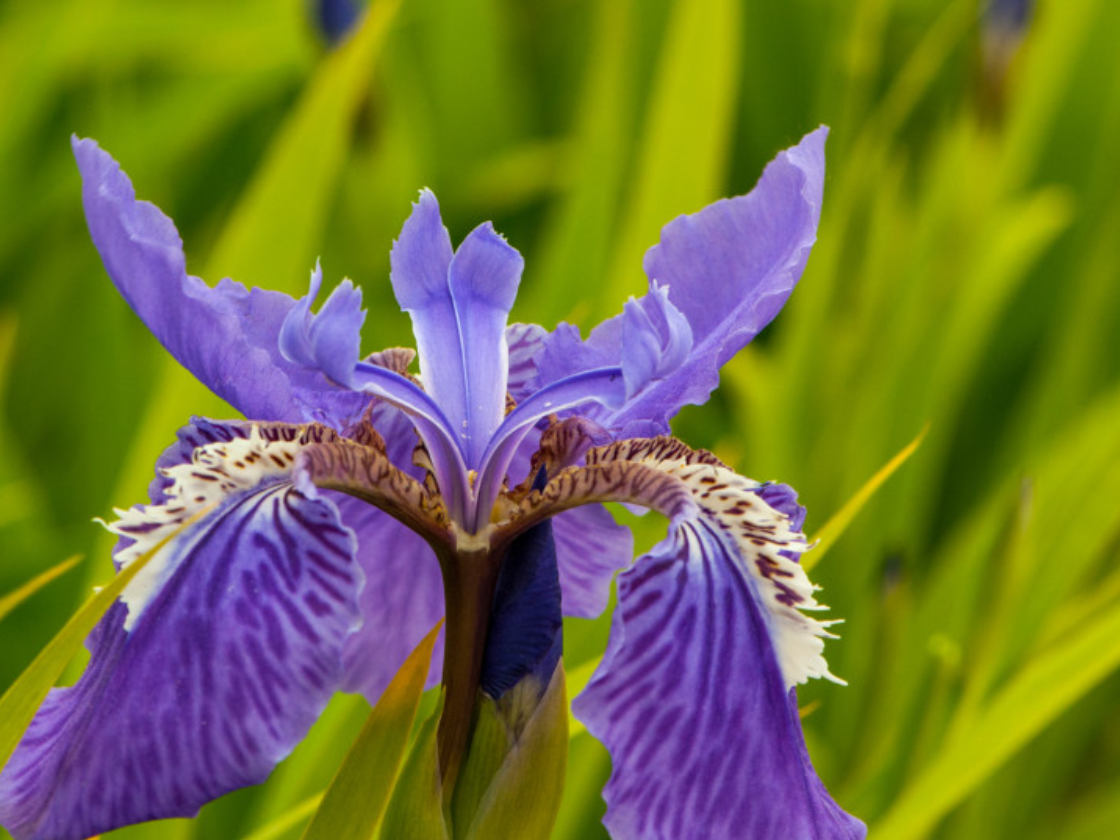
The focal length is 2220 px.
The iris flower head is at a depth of 0.269 meters.
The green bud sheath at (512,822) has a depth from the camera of 0.262 meters.
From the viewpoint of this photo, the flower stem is 0.264 meters away.
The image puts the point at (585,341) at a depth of 0.292 meters.
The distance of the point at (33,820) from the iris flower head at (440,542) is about 0.059 meters.
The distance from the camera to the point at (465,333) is 0.284 meters.
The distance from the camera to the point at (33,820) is 0.249 meters.
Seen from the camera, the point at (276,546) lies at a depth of 0.254 meters.
